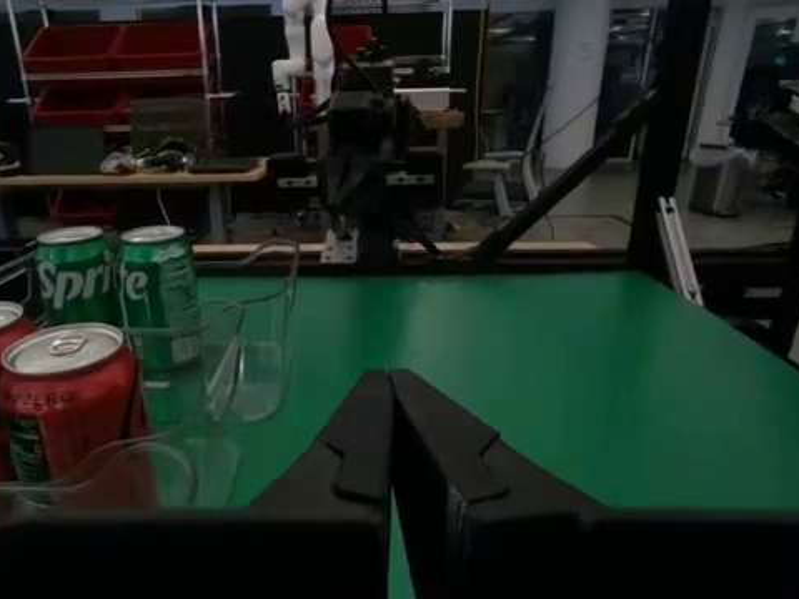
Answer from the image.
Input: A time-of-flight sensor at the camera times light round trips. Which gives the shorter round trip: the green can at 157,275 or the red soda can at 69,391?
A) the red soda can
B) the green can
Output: A
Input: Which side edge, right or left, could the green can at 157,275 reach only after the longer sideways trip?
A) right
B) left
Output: A
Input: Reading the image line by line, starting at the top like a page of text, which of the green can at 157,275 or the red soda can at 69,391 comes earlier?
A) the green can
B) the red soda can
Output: A
